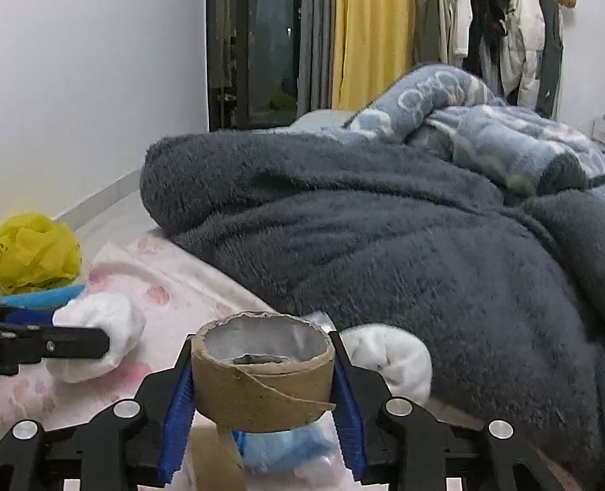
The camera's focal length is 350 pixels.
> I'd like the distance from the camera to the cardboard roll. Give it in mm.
88mm
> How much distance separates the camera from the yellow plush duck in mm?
can't see any yellow plush duck
